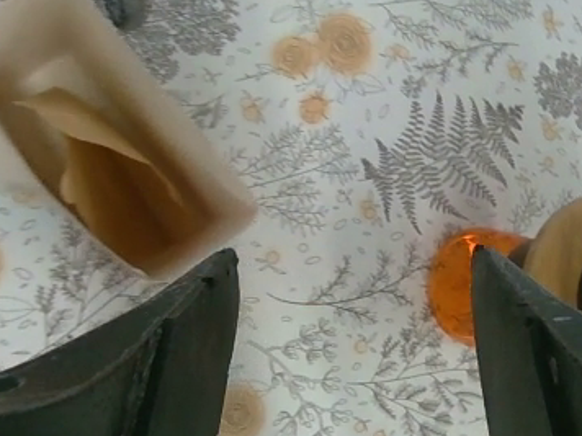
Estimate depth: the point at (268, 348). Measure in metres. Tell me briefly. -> Along the camera's viewing axis, the point at (268, 348) is 0.430 metres out.
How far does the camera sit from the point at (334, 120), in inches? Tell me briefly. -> The point at (334, 120) lies at roughly 17.8 inches from the camera.
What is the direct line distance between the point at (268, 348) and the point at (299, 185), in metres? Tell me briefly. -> distance from the point at (268, 348) to the point at (299, 185) is roughly 0.111 metres
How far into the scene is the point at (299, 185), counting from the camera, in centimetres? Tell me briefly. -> The point at (299, 185) sits 44.2 centimetres from the camera.
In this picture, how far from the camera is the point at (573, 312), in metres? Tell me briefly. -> The distance between the lens and the point at (573, 312) is 0.098 metres.
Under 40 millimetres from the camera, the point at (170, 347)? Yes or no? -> No
